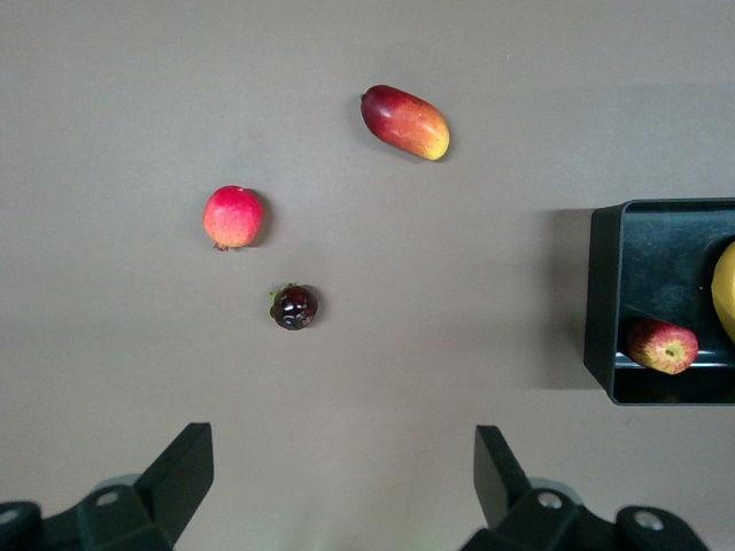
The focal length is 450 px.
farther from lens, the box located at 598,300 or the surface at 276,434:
the surface at 276,434
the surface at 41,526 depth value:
0.10 m
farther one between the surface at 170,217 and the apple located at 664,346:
the surface at 170,217
